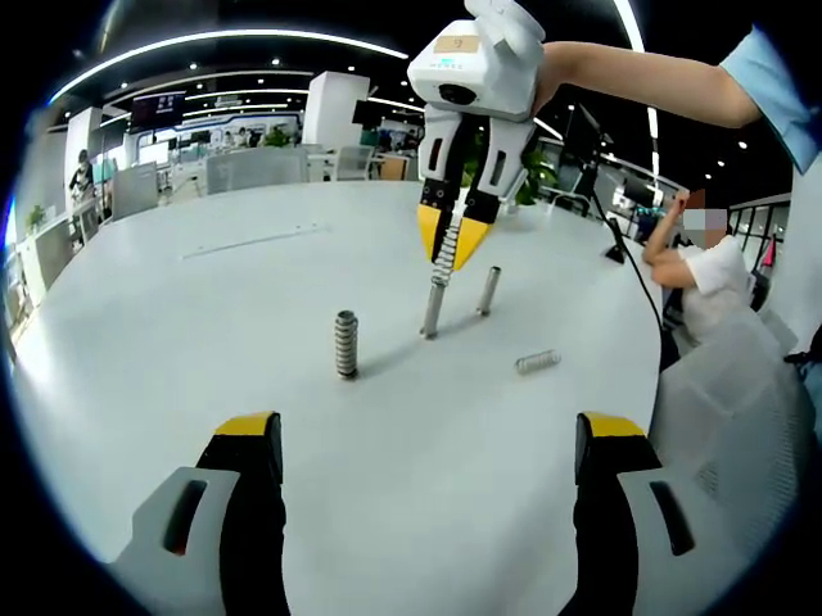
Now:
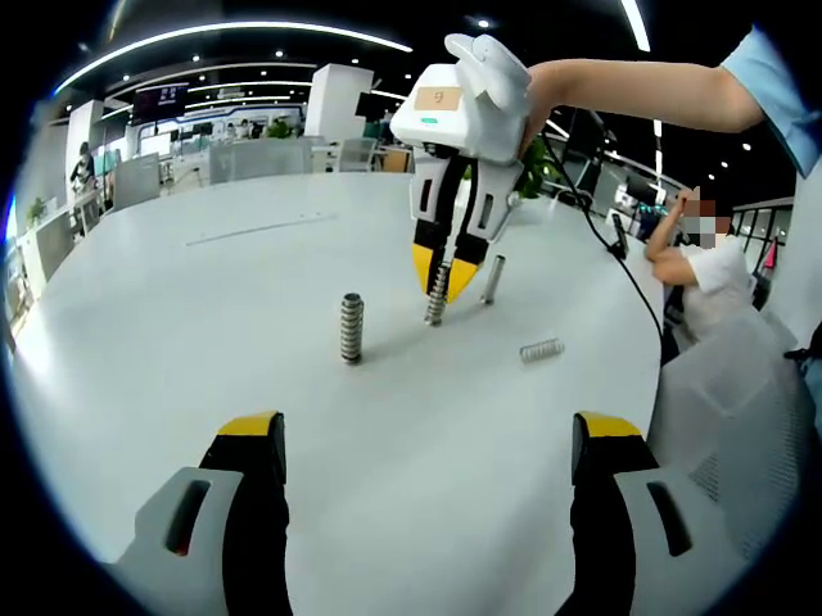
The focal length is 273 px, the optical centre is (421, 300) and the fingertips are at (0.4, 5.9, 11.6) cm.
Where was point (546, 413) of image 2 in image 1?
[544, 424]
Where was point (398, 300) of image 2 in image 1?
[393, 316]
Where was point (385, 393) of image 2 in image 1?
[381, 407]
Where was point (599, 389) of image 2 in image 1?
[596, 396]
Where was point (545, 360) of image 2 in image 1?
[541, 371]
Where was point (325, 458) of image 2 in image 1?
[324, 469]
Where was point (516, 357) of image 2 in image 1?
[513, 369]
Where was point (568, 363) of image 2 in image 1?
[565, 373]
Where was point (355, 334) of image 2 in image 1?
[349, 350]
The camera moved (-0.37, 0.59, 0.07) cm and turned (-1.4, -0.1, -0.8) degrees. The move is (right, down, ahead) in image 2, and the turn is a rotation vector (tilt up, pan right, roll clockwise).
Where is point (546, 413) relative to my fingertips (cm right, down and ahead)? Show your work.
Match in image 1: (544, 424)
Lens distortion: too large to triangulate
Estimated depth ≈ 18.2 cm
Right of the camera ≈ 9.7 cm
Down from the camera ≈ 8.8 cm
From the fingertips = (right, down, depth) − fingertips = (9.7, 8.8, 18.2) − (0.4, 5.9, 11.6) = (9.3, 2.9, 6.6) cm
Between the fingers? no
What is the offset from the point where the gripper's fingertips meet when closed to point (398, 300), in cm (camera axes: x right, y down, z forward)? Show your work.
Match in image 1: (393, 316)
Lens distortion: small
With the camera's turn undone = (393, 316) rotated by (1.4, 0.1, 0.8) degrees = (393, 309)
Shift in y = 309 − 300 = 9 px, too small to triangulate
Estimated depth ≈ 28.2 cm
Right of the camera = (x − centre x) × depth ÷ focal length = (398 − 421) × 28.2 ÷ 273 = -2.4 cm
Down from the camera = (y − centre y) × depth ÷ focal length = (300 − 300) × 28.2 ÷ 273 = 0.0 cm
From the fingertips = (right, down, depth) − fingertips = (-2.4, 0.0, 28.2) − (0.4, 5.9, 11.6) = (-2.8, -5.9, 16.6) cm
Between the fingers? no
